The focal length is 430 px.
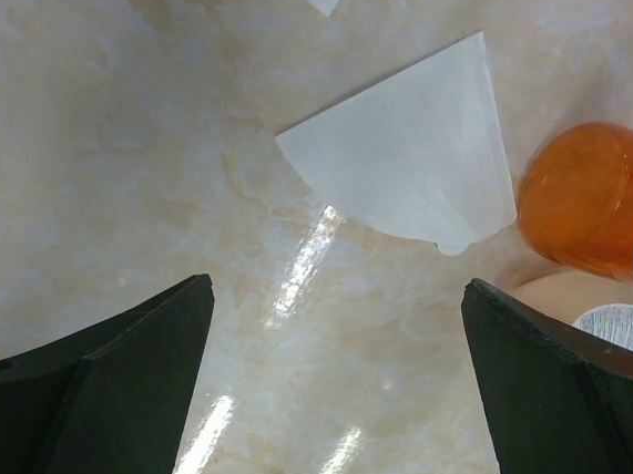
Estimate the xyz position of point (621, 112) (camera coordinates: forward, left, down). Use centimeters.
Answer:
(25.8, -18.8, -7.7)

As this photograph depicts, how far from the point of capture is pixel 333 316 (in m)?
0.257

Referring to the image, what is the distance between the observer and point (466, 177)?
0.805ft

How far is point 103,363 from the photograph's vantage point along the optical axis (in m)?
0.084

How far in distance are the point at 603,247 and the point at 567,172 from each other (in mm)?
47

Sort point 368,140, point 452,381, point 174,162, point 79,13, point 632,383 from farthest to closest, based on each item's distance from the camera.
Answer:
point 452,381 > point 368,140 > point 174,162 > point 79,13 > point 632,383

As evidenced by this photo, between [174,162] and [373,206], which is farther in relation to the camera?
[373,206]

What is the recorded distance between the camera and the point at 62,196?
19.4 cm

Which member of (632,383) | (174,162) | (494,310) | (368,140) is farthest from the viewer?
(368,140)

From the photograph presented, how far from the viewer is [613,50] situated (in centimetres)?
24.0

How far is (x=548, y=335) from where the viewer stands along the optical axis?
0.301 ft

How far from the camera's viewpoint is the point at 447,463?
1.118ft

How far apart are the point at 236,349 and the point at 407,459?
6.82 inches

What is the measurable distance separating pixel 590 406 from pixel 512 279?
0.230 meters

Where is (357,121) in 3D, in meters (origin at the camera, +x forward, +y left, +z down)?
(0.216, -0.021, -0.058)

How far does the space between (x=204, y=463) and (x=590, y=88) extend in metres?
0.327

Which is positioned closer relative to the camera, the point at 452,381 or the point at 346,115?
the point at 346,115

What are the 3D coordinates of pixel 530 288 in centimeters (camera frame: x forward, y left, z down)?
(27.4, -13.8, 3.3)

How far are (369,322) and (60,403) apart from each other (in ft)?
0.690

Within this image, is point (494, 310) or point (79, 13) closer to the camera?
point (494, 310)

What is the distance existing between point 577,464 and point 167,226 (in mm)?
186

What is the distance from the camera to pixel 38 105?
0.179m

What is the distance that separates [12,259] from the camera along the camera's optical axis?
199 millimetres
